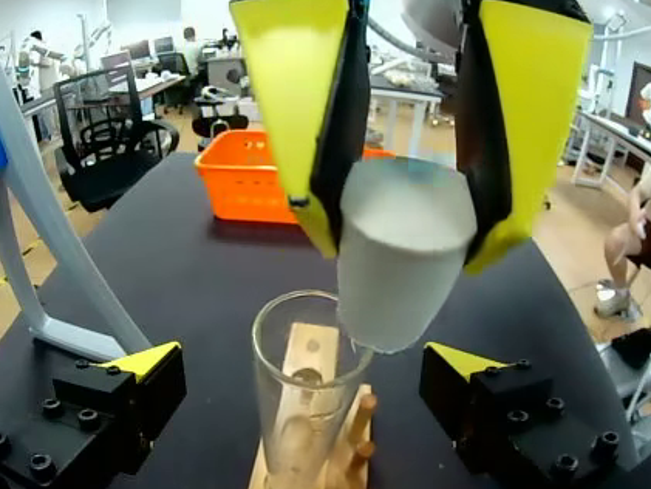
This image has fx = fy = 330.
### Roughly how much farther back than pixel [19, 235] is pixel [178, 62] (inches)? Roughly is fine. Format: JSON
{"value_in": 78}

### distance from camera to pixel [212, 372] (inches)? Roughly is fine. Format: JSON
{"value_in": 10}

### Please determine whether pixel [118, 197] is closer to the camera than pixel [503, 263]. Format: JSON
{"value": false}

